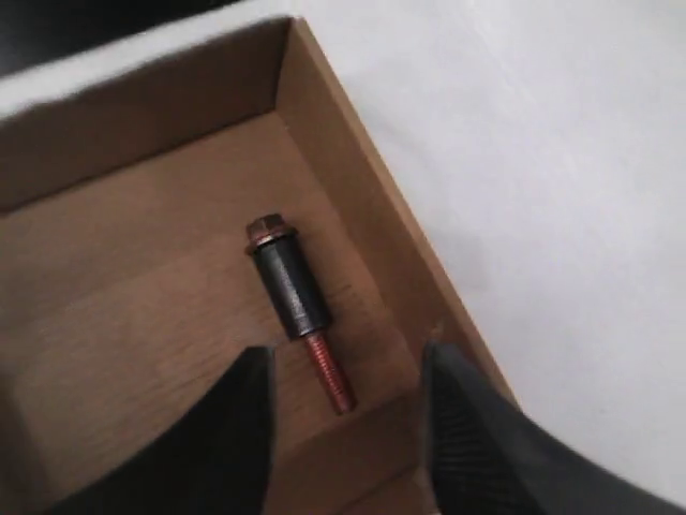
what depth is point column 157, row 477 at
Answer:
6.9 cm.
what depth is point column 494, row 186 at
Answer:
21.6 cm.
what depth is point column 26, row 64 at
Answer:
19.3 cm.
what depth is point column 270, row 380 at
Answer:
10.6 cm.
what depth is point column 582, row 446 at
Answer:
19.7 cm.
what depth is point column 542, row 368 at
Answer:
20.1 cm.
